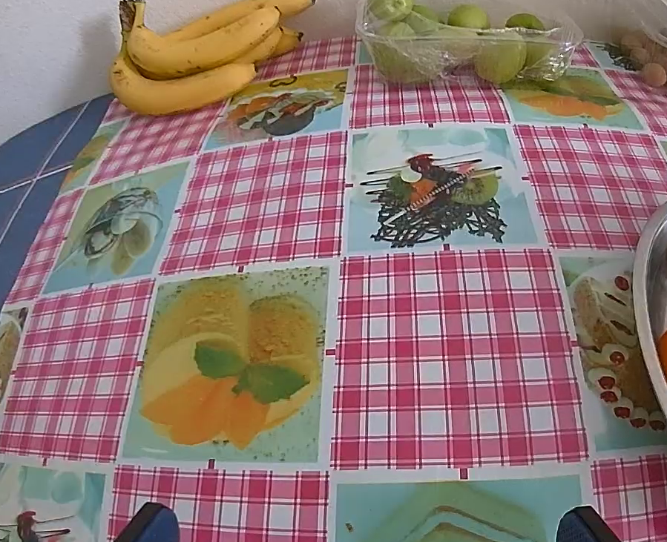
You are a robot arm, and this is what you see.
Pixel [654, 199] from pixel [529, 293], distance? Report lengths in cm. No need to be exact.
14 cm.

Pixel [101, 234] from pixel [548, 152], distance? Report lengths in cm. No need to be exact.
35 cm.

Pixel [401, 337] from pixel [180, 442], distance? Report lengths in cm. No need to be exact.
13 cm.

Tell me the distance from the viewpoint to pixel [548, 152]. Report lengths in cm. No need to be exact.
30 cm.

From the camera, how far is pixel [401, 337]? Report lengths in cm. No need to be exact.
23 cm.

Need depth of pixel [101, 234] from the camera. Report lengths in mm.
342 mm.

